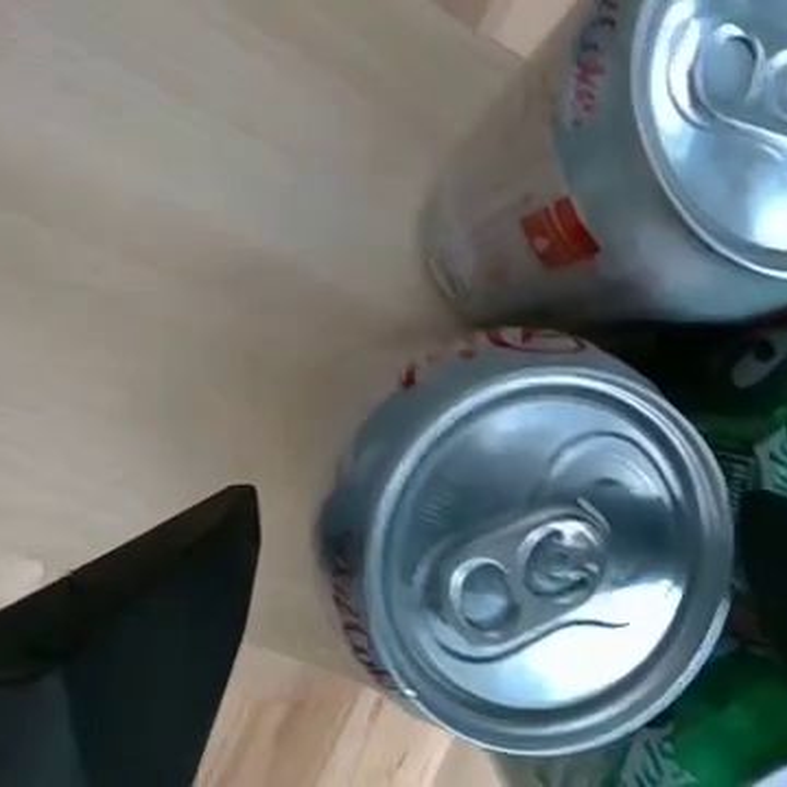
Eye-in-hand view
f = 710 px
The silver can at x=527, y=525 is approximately 6cm in width.
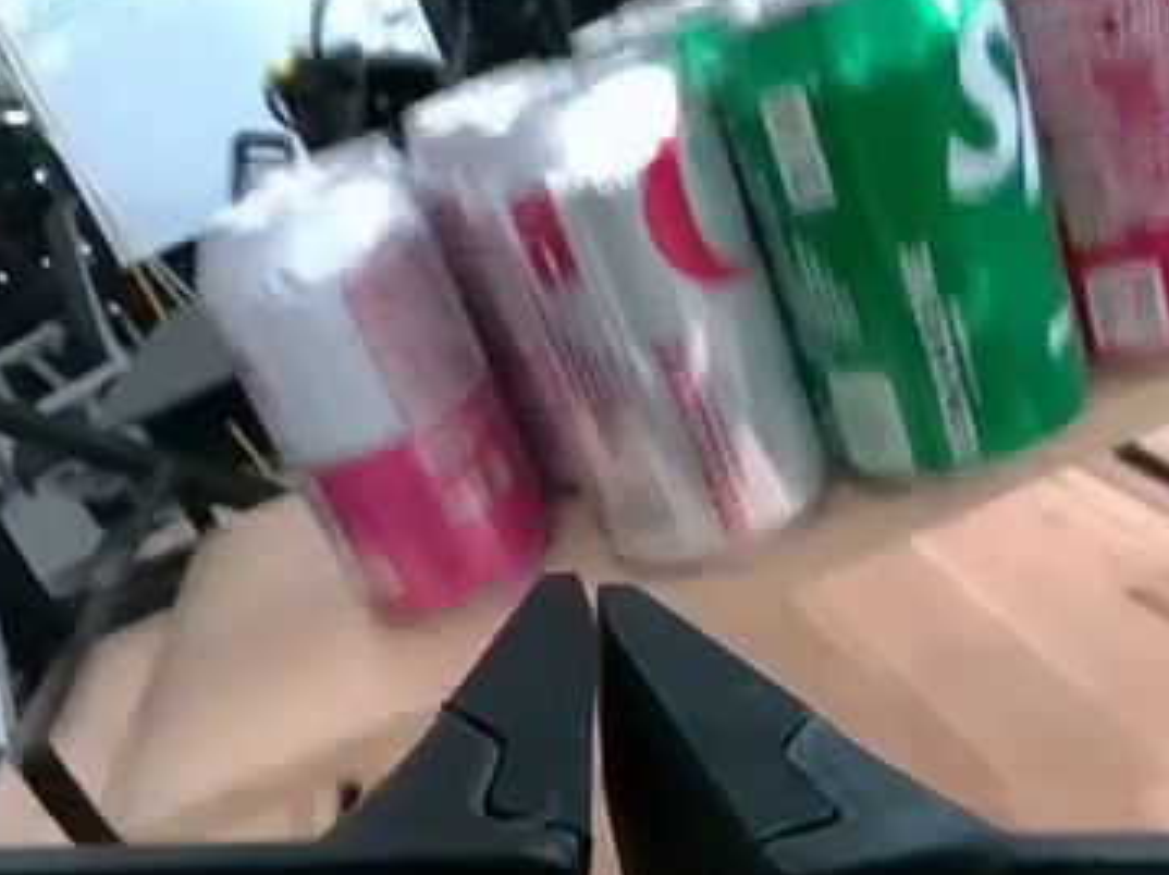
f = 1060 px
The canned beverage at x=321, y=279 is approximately 6cm in width.
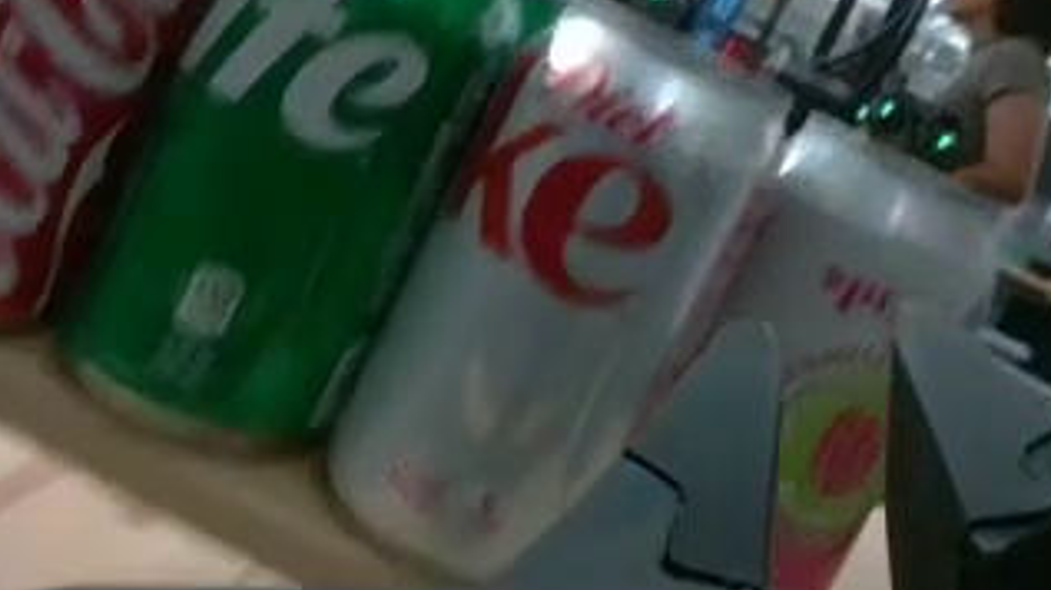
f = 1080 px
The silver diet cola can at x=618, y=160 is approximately 6cm in width.
